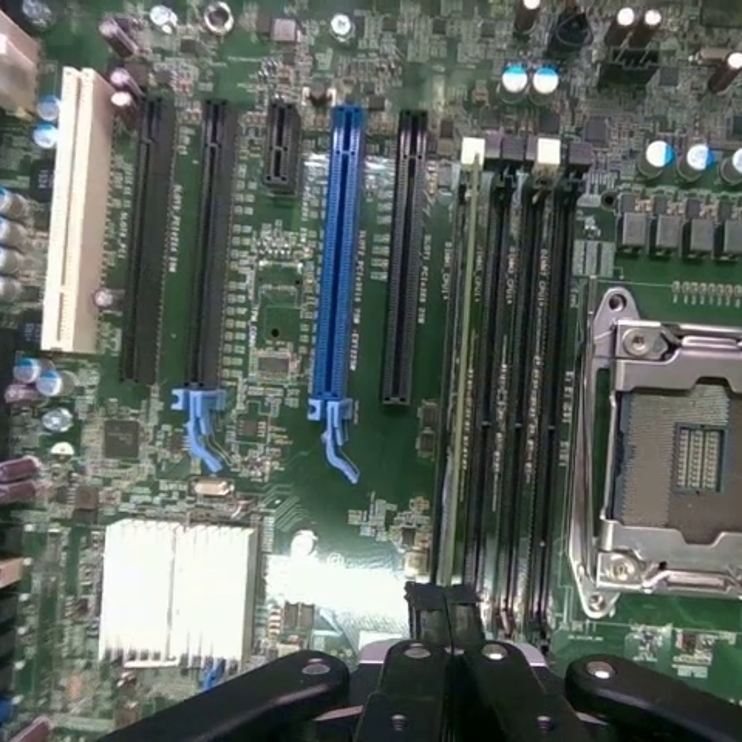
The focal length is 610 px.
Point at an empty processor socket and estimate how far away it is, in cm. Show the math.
Position in the image: (701, 456)
Edge pixels: (699, 595), (718, 327)
Size in pixels = √((718 - 699)² + (595 - 327)²) = 269 px
True size ≈ 8.3 cm
Depth = focal length · true size / size in pixels = 610 · 8.3 / 269 = 18.8 cm
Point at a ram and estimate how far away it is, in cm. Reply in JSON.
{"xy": [458, 354], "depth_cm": 19.1}
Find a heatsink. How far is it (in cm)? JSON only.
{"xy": [175, 591], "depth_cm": 18.5}
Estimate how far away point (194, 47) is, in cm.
19.6
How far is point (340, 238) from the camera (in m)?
0.187
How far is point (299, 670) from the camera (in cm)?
9.0
